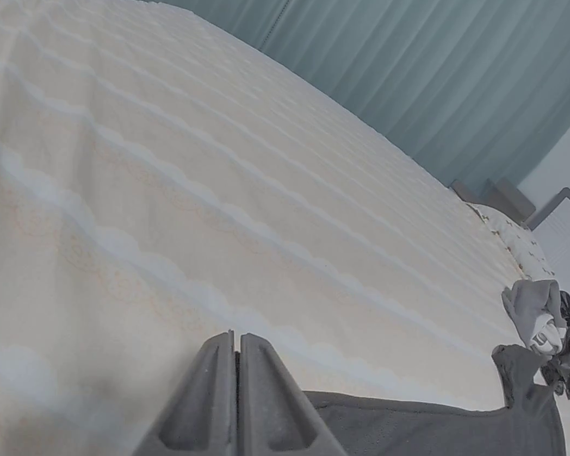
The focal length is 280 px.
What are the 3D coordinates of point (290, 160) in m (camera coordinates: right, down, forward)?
(0.008, -0.083, 0.344)

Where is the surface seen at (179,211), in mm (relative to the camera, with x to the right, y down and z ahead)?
(-68, -10, 175)

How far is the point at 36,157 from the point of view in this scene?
0.401 ft

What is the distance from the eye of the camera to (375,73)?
124.8cm

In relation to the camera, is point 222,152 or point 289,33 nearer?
point 222,152

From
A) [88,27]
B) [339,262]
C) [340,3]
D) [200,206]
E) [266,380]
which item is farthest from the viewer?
[340,3]

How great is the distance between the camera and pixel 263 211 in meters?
0.234

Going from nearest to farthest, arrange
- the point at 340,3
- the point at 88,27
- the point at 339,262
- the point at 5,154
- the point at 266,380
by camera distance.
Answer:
the point at 266,380 → the point at 5,154 → the point at 339,262 → the point at 88,27 → the point at 340,3

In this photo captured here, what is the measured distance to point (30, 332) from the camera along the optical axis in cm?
8.0

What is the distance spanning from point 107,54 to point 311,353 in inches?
14.97

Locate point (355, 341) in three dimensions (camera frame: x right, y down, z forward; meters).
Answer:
(0.052, 0.081, 0.199)

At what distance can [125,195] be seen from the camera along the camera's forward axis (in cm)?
15.4

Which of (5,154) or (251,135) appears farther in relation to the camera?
(251,135)

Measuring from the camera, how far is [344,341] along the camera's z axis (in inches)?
7.53

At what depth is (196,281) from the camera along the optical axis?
0.150 meters

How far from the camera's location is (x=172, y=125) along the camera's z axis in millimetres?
238

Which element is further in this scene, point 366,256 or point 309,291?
point 366,256

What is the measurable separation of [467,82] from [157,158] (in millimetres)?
1625

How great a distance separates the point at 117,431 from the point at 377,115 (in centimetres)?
154.8

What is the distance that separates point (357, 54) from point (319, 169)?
3.762 ft

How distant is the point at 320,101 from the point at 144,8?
1.874 feet

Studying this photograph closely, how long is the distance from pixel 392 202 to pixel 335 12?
1.110 m

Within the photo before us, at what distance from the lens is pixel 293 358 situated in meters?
0.157
